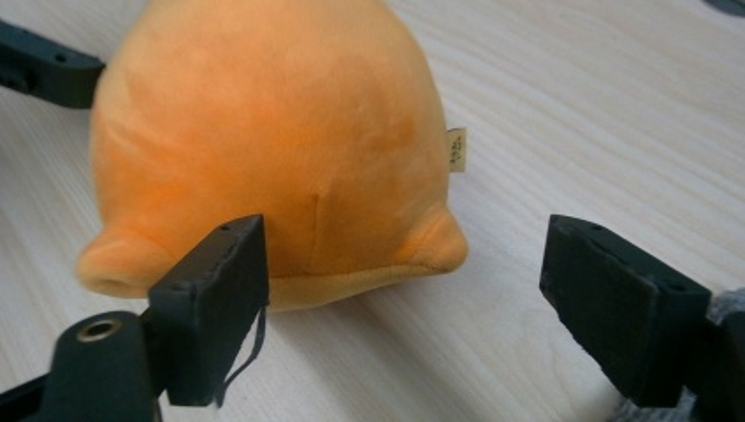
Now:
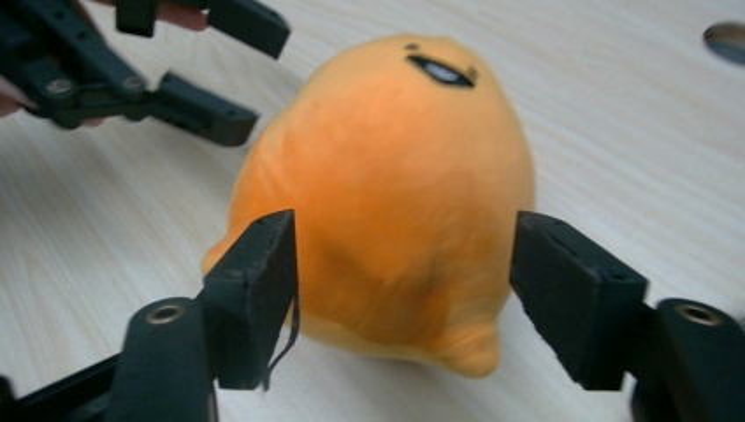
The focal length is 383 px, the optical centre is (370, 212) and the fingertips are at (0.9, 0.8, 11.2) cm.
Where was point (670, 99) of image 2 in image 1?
[652, 53]
